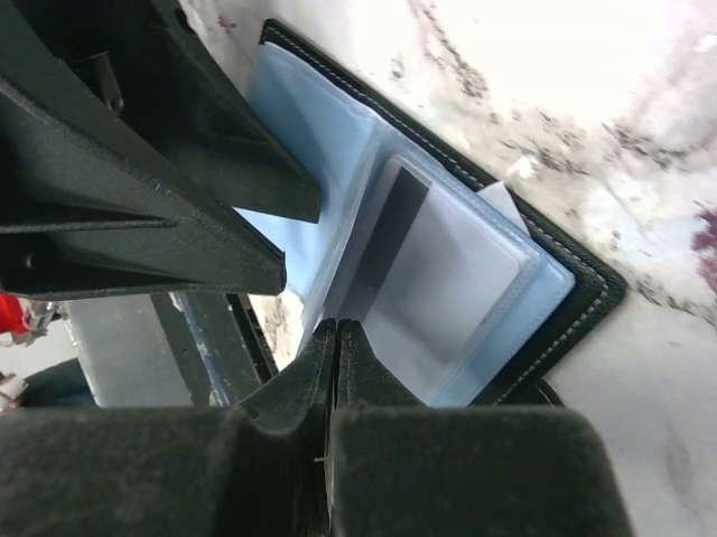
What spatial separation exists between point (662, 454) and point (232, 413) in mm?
124

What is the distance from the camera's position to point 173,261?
5.13 inches

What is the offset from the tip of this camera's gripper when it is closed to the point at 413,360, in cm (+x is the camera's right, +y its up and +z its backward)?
(2.5, -1.4, -1.6)

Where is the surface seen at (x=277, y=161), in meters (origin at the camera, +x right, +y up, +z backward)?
(-0.031, 0.041, -0.162)

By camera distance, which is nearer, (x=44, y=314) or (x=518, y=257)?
(x=518, y=257)

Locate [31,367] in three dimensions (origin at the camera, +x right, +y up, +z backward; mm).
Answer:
(-772, -224, -1014)

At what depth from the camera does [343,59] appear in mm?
154

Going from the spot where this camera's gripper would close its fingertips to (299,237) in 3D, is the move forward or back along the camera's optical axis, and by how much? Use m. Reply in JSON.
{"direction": "forward", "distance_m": 0.043}

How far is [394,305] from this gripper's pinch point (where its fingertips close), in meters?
0.025

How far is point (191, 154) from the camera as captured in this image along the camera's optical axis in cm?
16.6

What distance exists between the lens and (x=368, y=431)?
3.2cm

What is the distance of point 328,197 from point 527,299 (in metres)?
0.084

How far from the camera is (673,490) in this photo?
11.5cm

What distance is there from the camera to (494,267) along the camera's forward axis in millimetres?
128

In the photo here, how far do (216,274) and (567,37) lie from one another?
4.44 inches

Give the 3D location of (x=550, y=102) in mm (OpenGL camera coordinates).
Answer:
(48, 43, -110)

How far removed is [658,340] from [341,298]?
0.115m

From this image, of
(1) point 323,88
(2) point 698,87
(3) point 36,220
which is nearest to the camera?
(2) point 698,87

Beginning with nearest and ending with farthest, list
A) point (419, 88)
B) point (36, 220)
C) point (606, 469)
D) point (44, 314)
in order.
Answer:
1. point (606, 469)
2. point (36, 220)
3. point (419, 88)
4. point (44, 314)

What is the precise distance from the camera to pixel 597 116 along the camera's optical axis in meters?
0.104

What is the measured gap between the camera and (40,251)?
0.425 ft

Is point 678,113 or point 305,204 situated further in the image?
point 305,204

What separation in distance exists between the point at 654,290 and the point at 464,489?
0.100 meters

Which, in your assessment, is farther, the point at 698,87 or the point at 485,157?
the point at 485,157

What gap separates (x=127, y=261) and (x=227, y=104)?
6.4 cm

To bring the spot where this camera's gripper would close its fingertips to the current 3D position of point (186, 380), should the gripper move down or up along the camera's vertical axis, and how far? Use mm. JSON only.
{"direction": "down", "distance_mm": 70}

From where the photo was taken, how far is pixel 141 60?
149 millimetres
